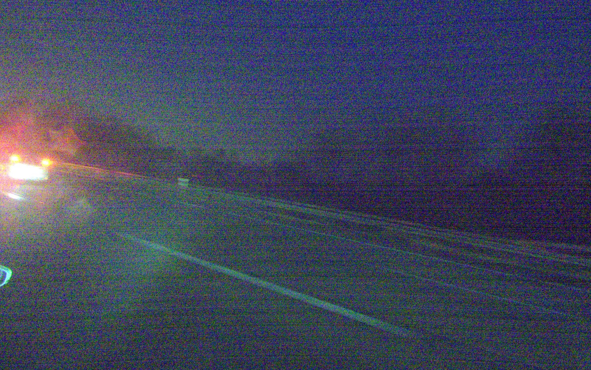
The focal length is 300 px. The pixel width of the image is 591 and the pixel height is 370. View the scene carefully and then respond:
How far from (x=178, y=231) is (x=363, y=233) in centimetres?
1020

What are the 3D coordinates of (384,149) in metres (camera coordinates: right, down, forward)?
(5.76, -2.79, 19.92)

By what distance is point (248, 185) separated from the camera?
41.7 m

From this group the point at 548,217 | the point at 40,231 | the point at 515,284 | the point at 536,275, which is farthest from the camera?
the point at 548,217

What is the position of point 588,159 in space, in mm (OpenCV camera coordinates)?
(15719, -1739, 16392)

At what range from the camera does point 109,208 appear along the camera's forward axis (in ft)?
34.7

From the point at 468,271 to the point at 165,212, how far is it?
10.6 m

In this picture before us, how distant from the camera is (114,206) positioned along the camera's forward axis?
35.5 feet

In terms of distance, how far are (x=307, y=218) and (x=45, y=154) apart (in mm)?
13264

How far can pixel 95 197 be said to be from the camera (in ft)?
42.7

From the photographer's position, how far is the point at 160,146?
1679 inches

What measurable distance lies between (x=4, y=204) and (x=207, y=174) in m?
34.7

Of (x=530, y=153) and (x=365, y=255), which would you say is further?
(x=530, y=153)

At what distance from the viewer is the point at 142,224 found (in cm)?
836

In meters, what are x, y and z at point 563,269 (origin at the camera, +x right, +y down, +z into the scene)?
(10.44, 2.85, 11.89)

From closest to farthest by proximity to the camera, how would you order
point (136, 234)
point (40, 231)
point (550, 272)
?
point (40, 231) < point (136, 234) < point (550, 272)

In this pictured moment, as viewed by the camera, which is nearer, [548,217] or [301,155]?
[548,217]

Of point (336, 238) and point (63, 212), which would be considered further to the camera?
point (336, 238)

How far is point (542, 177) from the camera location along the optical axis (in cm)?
2045

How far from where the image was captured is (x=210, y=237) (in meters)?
8.15

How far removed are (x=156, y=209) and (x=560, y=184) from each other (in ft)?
72.7

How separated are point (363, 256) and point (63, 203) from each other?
31.8 ft

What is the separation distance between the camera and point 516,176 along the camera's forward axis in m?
19.4
